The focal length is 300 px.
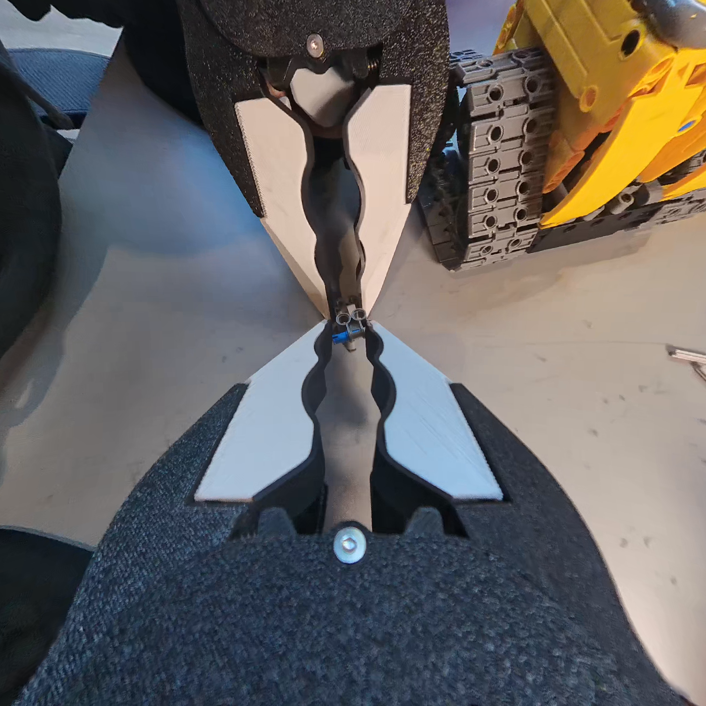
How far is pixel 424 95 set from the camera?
0.112 m

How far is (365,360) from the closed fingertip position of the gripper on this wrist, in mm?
28

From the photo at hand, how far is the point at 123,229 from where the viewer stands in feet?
0.626

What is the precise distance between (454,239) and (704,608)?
22.7 centimetres

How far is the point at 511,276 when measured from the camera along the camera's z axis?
186mm

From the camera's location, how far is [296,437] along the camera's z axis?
76mm

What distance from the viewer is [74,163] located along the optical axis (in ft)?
0.663

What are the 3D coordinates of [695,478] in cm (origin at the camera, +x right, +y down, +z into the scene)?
(18.4, 6.7, 15.9)

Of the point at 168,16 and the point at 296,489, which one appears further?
the point at 168,16

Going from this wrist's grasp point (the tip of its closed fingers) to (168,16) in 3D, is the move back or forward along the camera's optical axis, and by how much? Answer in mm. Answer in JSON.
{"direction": "forward", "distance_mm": 43}

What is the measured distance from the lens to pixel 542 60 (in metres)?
0.122

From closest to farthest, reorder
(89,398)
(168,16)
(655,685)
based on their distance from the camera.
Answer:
1. (655,685)
2. (89,398)
3. (168,16)

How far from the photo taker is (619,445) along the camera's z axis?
0.533 feet

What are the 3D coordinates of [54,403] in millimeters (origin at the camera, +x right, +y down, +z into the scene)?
(-165, 28, 164)

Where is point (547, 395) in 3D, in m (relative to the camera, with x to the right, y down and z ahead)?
(0.111, 0.024, 0.169)

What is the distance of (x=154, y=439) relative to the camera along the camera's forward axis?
6.31 inches

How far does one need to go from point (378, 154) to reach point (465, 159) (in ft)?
0.213

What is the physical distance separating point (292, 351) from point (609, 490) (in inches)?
7.12

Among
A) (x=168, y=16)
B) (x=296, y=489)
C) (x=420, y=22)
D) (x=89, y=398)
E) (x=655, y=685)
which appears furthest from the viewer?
(x=168, y=16)

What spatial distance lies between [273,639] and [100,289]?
8.45 inches

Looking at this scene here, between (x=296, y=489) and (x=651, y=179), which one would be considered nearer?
(x=296, y=489)

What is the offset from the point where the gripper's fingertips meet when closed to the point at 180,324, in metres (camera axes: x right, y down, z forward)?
(-0.102, -0.003, 0.024)

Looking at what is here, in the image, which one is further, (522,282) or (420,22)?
(522,282)

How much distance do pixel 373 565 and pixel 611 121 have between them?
15.6cm

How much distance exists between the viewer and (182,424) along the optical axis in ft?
0.533

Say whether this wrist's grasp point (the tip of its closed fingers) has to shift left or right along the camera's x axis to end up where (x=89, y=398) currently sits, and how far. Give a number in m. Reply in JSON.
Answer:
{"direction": "left", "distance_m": 0.147}

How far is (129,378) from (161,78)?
8.16 inches
